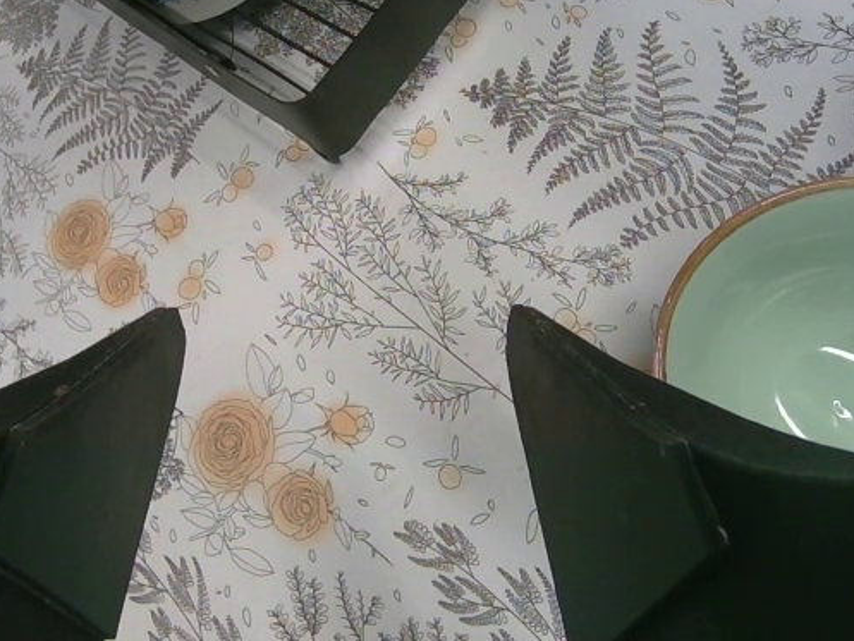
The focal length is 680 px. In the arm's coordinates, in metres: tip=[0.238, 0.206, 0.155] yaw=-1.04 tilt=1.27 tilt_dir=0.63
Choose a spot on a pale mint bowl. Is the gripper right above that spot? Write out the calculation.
Pale mint bowl: at (779, 323)
Where the gripper would land: (455, 405)
Offset right in the picture ≈ 0.116 m
Offset up in the picture ≈ 0.019 m
Picture right, in the arm's axes = (cos(yaw), sin(yaw)) = (cos(-1.04), sin(-1.04)) = (0.506, -0.862)
Picture up, in the arm's axes = (-sin(yaw), cos(yaw)) = (0.862, 0.506)
Move = offset right × picture right + offset up × picture up = 0.116 × (0.506, -0.862) + 0.019 × (0.862, 0.506) = (0.075, -0.090) m
Goal = tip + move = (0.238, 0.206) + (0.075, -0.090) = (0.313, 0.116) m
Distance to move = √(0.075² + (-0.090)²) = 0.117 m
Lined up (within 0.02 m)? 0.117 ≥ 0.02, so no
